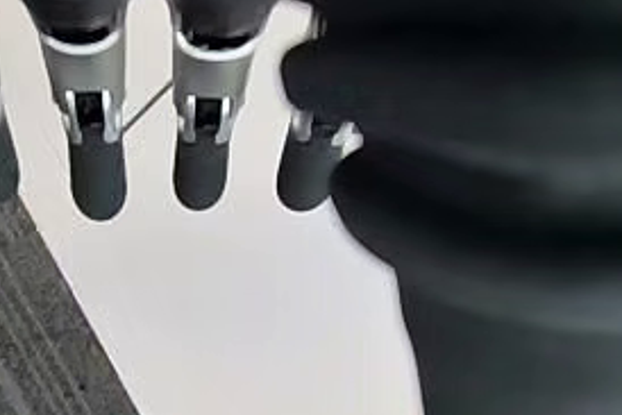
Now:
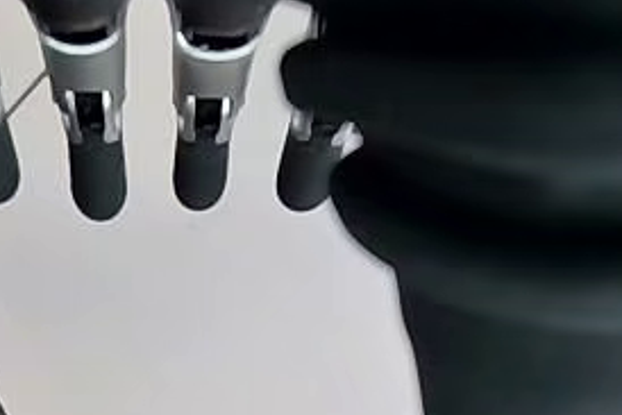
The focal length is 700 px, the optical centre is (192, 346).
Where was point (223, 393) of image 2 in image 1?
[355, 400]
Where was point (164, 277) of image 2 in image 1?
[294, 288]
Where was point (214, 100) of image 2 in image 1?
on the gripper
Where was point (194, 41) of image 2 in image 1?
on the gripper
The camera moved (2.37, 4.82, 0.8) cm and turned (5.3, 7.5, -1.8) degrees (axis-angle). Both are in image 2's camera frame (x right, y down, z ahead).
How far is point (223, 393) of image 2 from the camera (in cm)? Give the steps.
In image 1: (355, 400)
Lens distortion: small
Corrected for the turn = (355, 400) rotated by (-5.3, -7.5, 1.8) degrees = (259, 468)
Disparity in y = 468 − 393 = 75 px
Pixels from centre = 468 − 346 = 122 px
Depth = (focal length × move down − pixels from centre × move ahead) ÷ disparity = (700 × 4.82 − 122 × 0.8) ÷ 75 = (3374 − 97.6) ÷ 75 = 3276.4 ÷ 75 = 43.7 cm
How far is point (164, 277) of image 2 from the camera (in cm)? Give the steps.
In image 1: (294, 288)
Lens distortion: small
Corrected for the turn = (294, 288) rotated by (-5.3, -7.5, 1.8) degrees = (202, 355)
Disparity in y = 355 − 277 = 78 px
Pixels from centre = 355 − 346 = 9 px
Depth = (focal length × move down − pixels from centre × move ahead) ÷ disparity = (700 × 4.82 − 9 × 0.8) ÷ 78 = (3374 − 7.2) ÷ 78 = 3366.8 ÷ 78 = 43.2 cm
